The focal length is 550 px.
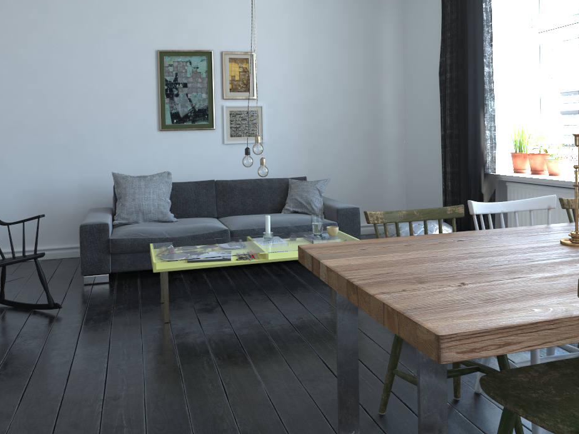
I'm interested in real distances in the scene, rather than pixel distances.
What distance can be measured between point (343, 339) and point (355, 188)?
423cm

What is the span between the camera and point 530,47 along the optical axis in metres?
4.81

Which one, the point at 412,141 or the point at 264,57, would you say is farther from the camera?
the point at 412,141

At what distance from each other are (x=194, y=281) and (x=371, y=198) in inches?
101

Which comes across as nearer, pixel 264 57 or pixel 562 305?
pixel 562 305

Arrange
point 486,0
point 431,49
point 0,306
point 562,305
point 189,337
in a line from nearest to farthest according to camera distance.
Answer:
1. point 562,305
2. point 189,337
3. point 0,306
4. point 486,0
5. point 431,49

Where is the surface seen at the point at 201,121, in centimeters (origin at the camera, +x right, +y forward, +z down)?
(-90, 562, -99)

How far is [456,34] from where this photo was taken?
4.85 meters

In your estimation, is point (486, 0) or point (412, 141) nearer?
point (486, 0)

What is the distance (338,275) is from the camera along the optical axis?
5.64 feet

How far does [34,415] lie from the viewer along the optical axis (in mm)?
2419

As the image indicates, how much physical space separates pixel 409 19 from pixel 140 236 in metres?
3.75

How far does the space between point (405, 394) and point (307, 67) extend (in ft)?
13.5

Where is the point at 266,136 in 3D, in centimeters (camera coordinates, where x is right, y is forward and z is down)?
(-24, 583, -86)

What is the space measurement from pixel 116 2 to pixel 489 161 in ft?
12.5

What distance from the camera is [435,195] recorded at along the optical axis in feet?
18.9

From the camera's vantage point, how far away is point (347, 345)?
2070mm

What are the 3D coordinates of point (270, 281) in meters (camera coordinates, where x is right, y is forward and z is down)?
(-0.15, 4.42, 0.50)

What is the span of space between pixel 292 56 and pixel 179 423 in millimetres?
4324

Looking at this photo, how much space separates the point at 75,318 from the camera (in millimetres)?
3642

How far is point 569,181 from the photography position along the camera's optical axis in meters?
3.91

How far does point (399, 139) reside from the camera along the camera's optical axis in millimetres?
6264

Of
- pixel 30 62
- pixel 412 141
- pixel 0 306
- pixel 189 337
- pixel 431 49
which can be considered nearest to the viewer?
pixel 189 337
